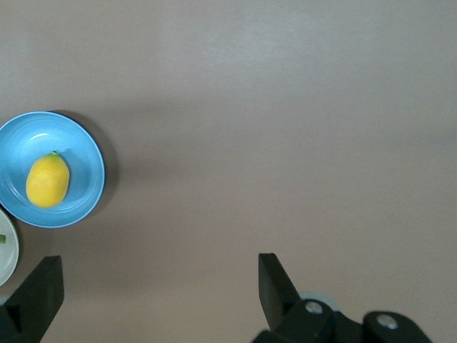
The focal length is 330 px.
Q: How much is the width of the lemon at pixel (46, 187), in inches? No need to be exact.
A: About 2 inches
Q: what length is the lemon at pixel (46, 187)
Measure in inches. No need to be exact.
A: About 3 inches
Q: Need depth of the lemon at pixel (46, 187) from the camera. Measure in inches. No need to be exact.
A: About 20 inches
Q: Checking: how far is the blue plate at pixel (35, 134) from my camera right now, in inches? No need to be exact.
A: About 21 inches
